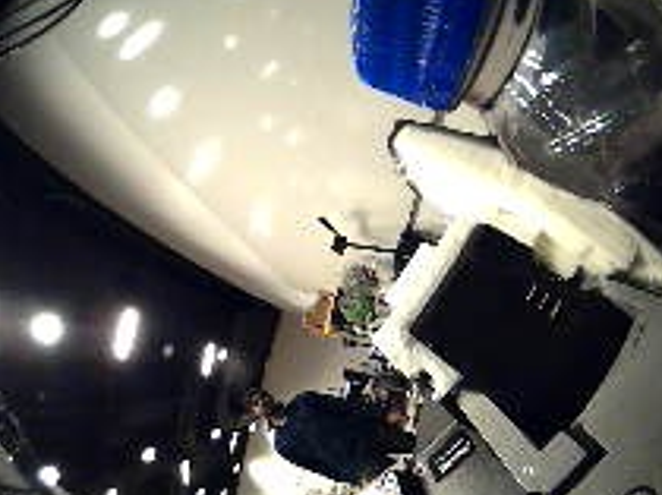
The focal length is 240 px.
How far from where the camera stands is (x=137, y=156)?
3.996 ft

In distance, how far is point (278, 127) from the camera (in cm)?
81.9

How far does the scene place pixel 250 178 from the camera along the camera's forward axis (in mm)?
1160

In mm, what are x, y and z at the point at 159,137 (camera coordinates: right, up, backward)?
(-812, 549, -973)

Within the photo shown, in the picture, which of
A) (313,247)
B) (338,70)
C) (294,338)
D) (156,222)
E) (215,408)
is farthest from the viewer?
(294,338)

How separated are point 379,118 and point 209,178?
98.1cm

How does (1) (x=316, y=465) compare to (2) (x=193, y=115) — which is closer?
(2) (x=193, y=115)

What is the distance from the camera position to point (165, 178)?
4.595ft

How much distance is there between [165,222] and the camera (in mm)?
2236

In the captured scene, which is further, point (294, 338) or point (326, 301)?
point (294, 338)

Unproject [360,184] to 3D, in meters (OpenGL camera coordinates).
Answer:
(0.120, 0.261, -0.992)

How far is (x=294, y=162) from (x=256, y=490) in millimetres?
7789

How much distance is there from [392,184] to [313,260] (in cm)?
120.4

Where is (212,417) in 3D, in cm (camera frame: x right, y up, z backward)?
(-274.6, -374.3, -434.7)

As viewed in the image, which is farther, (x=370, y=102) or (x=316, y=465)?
(x=316, y=465)

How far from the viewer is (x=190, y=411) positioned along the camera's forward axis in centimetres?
346.8

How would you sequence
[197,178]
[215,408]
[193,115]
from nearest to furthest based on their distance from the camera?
[193,115] < [197,178] < [215,408]

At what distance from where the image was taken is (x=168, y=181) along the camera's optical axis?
143.1 cm

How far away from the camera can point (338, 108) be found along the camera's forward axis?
0.69m

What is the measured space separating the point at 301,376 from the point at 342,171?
6109 millimetres

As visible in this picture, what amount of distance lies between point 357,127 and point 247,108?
14.93 inches

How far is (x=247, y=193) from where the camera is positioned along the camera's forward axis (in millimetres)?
1305

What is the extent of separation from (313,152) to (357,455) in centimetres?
181.6
